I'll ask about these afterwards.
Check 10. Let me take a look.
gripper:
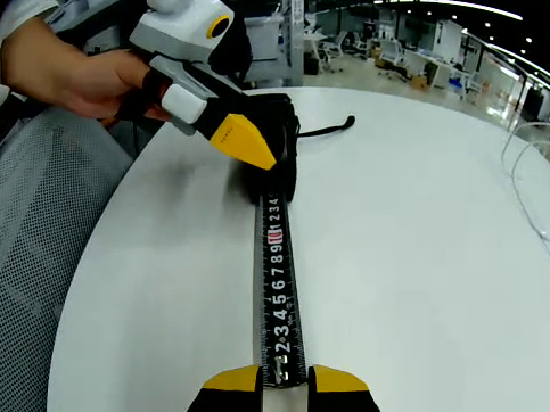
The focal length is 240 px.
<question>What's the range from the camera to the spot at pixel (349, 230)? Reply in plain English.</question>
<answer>19.3 cm from the camera.</answer>
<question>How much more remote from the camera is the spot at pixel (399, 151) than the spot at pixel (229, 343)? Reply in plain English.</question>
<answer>Approximately 15.5 cm.</answer>
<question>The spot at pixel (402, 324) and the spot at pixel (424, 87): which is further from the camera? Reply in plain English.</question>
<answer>The spot at pixel (424, 87) is further away.</answer>
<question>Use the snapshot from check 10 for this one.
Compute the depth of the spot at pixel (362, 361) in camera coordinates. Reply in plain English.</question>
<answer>It's roughly 11.8 cm from the lens.</answer>
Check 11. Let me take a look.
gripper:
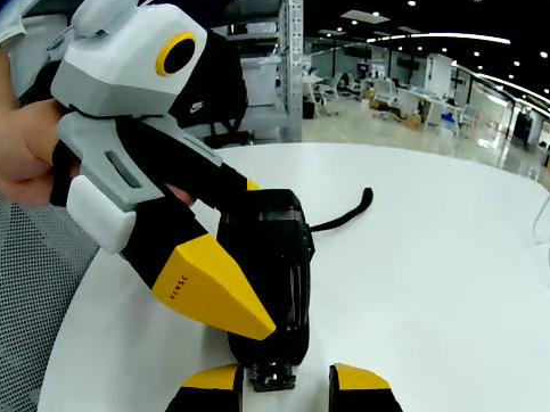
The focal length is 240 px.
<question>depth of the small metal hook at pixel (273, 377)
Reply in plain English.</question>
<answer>It's 10.6 cm away.</answer>
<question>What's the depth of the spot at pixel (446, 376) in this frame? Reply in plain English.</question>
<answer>Depth: 10.1 cm.</answer>
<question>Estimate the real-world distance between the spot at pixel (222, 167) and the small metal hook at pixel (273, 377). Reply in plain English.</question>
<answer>They're about 13.8 cm apart.</answer>
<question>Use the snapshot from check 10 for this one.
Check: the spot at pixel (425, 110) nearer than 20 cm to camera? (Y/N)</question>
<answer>N</answer>
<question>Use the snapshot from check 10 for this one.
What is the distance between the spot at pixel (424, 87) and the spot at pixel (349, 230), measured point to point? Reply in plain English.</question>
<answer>Just about 437.9 cm.</answer>
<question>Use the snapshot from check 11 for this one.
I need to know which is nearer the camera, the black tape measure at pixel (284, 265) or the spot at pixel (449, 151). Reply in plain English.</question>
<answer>Looks like the black tape measure at pixel (284, 265).</answer>
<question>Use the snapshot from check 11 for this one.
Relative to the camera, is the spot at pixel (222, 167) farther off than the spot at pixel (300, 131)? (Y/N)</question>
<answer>N</answer>
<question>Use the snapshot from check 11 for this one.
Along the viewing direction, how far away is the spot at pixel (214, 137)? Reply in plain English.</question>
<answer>It's 96.7 cm away.</answer>
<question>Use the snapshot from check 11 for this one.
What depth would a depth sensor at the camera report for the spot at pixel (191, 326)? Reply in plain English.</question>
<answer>I'd estimate 15.3 cm.</answer>
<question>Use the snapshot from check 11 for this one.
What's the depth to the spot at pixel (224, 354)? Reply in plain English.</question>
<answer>It's 13.5 cm away.</answer>
